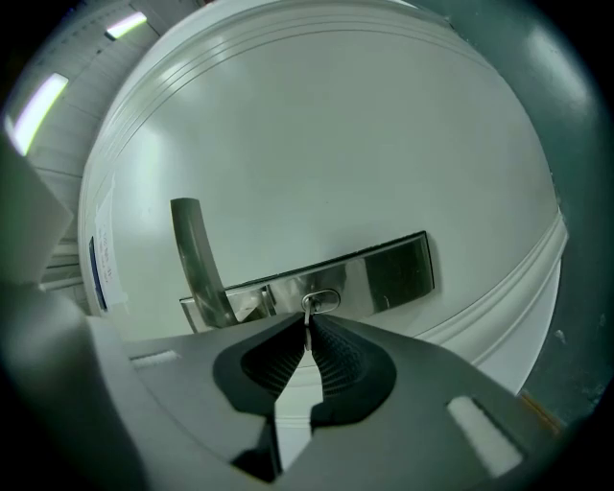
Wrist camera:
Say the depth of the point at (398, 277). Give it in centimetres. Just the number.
14.0
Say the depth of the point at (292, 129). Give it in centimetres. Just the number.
14.3
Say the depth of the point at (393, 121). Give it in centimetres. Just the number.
13.5
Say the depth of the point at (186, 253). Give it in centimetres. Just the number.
9.3
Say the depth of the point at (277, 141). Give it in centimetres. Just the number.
14.4
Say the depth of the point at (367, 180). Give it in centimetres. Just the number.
14.3
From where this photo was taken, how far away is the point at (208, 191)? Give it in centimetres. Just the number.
15.3
